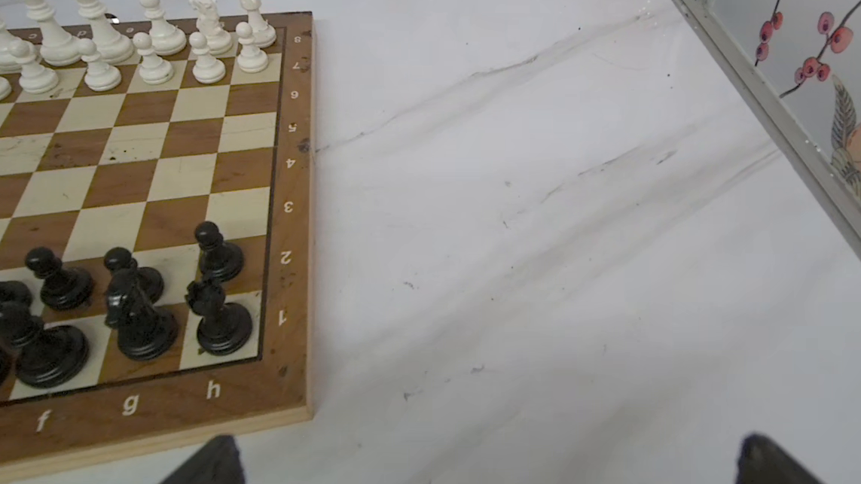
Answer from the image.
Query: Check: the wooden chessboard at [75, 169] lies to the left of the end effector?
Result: yes
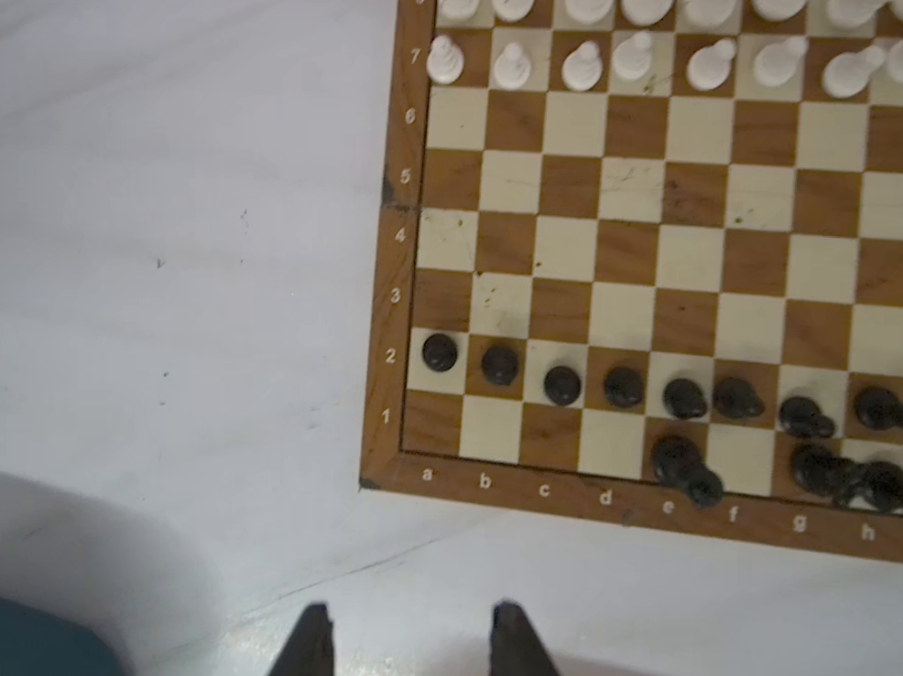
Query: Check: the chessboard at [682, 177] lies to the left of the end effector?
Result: no
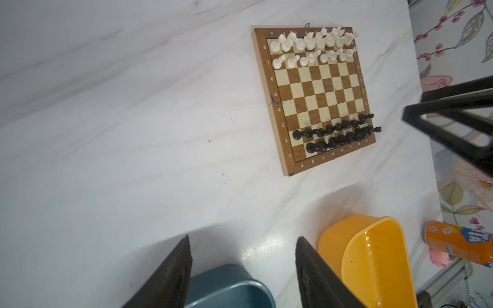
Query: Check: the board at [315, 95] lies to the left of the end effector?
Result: no
